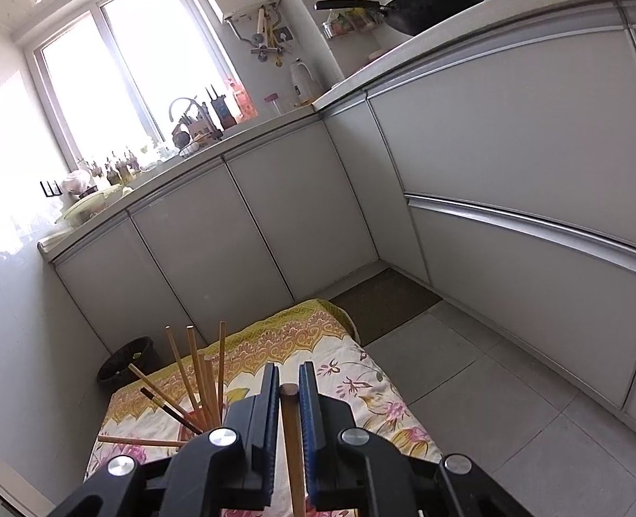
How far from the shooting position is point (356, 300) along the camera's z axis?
1335 mm

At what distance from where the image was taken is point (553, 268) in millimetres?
497

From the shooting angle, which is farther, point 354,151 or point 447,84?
point 354,151

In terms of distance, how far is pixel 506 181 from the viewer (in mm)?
532

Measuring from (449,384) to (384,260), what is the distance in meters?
0.673

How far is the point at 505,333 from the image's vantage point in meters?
0.741

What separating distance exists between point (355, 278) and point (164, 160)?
1168 mm

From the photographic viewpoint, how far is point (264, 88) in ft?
5.201

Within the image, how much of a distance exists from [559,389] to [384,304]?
739 millimetres

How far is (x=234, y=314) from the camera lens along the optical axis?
1268mm

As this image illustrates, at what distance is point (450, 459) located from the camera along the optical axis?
64mm

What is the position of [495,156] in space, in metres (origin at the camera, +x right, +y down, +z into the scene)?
(0.329, -0.195, 0.526)

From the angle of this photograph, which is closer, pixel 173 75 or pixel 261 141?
pixel 261 141

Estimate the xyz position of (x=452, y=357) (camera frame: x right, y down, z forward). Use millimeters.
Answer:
(385, 268, 844)

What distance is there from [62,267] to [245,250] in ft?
2.475

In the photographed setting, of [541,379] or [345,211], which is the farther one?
[345,211]

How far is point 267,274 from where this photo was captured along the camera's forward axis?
1.272 meters

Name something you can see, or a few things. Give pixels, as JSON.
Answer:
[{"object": "wooden chopstick", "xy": [296, 473]}, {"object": "black bin", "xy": [125, 360]}]
